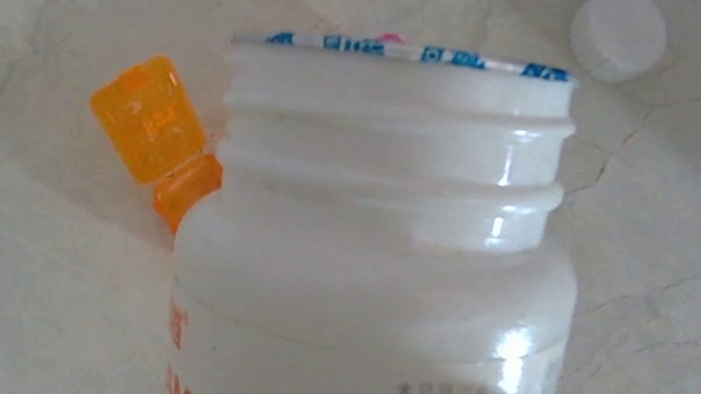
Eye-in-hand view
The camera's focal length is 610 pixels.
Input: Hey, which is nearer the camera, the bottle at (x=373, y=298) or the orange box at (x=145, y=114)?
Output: The bottle.
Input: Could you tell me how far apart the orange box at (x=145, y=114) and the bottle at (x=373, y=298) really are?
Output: 6.1 inches.
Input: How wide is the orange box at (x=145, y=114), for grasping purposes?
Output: 1.1 inches.
